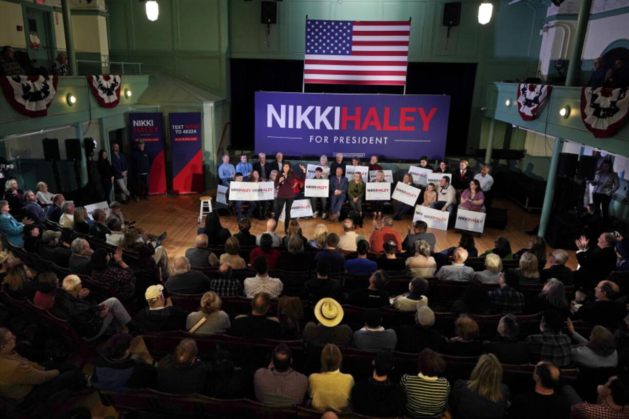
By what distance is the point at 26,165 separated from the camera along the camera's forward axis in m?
10.9

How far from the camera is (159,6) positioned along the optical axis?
12.9m

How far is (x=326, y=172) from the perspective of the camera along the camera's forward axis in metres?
10.5

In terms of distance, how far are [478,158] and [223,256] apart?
961 centimetres

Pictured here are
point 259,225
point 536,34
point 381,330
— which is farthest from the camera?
point 536,34

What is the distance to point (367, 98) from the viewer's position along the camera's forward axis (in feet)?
37.3

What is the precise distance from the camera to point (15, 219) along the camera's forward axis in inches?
299

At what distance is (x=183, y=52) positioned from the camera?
1327cm

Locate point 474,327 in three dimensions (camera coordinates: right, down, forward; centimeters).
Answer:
(138, 102, 395)

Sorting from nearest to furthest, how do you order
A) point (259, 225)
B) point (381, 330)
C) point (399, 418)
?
point (399, 418) < point (381, 330) < point (259, 225)

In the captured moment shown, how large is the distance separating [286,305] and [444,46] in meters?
11.4

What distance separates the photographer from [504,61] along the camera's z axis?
13352 millimetres

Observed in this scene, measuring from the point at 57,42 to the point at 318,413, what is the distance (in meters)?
11.8

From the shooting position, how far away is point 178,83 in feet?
42.0

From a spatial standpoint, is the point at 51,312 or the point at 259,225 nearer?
the point at 51,312

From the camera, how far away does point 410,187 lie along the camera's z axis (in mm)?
10070

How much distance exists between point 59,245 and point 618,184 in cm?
984

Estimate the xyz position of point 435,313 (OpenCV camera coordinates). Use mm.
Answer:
(1229, 1050, 4660)

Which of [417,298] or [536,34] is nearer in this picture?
[417,298]

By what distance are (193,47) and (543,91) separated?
367 inches

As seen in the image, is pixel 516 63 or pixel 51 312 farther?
pixel 516 63

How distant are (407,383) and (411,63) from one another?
39.3 feet

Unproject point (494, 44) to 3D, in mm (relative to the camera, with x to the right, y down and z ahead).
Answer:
(5209, -4757, 13289)
